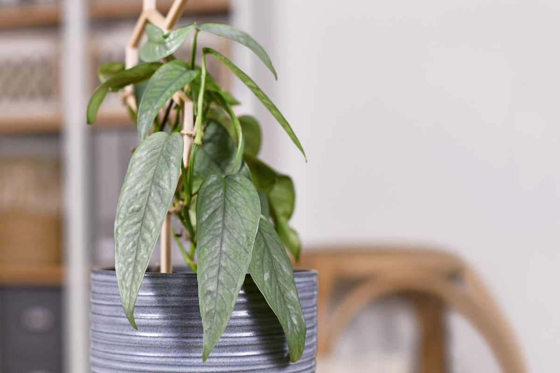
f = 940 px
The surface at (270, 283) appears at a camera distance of 517 millimeters.
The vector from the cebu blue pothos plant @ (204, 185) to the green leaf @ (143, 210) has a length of 40 millimeters.
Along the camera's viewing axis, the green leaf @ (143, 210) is 504 millimeters out.
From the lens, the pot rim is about 599 millimeters away.
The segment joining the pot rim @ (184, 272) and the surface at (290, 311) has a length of 105 millimeters.
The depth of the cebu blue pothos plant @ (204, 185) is 526 millimeters.
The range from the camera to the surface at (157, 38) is 588 millimeters.
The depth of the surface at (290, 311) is 520 millimeters.
